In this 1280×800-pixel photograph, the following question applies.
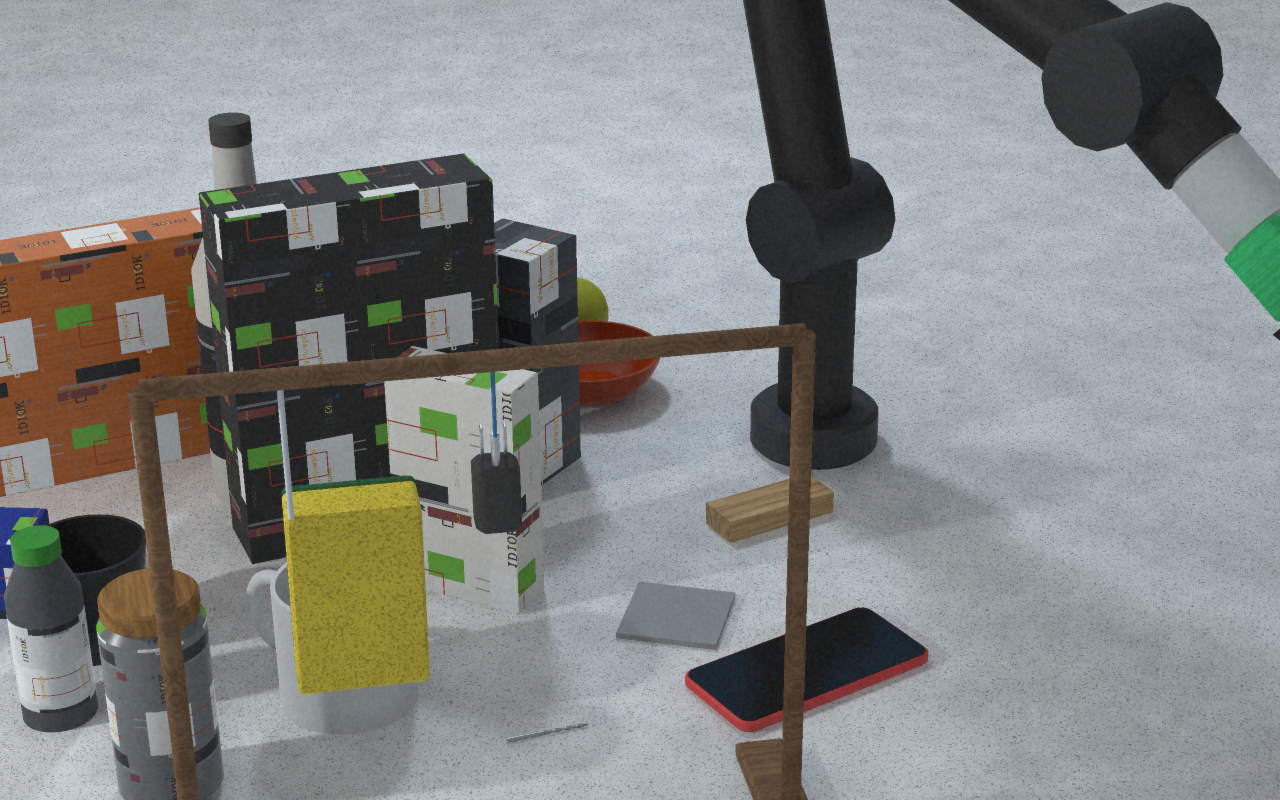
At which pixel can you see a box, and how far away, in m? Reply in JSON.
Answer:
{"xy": [337, 304], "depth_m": 1.532}

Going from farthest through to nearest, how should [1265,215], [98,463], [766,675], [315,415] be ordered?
[98,463] > [315,415] > [766,675] > [1265,215]

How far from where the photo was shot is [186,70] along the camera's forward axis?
105.07 inches

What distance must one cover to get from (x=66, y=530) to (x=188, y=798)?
0.347m

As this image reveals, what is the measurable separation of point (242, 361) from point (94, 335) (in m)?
0.203

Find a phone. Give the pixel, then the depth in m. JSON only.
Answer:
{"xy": [831, 668], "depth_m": 1.446}

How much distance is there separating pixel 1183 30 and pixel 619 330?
25.59 inches

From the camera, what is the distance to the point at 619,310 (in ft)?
6.567

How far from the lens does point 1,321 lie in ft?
5.345

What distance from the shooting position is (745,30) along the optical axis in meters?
2.807

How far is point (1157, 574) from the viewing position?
61.79 inches

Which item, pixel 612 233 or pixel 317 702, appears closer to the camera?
pixel 317 702

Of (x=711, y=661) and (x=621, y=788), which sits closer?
(x=621, y=788)

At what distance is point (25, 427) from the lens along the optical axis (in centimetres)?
167.1

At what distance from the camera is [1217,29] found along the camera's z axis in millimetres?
2798

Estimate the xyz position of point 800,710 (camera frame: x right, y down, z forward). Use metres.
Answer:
(0.093, 0.180, 1.259)

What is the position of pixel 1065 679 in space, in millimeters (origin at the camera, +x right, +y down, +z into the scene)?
(284, 186, 1448)

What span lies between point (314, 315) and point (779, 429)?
0.394 metres

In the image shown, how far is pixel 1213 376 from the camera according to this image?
73.50 inches
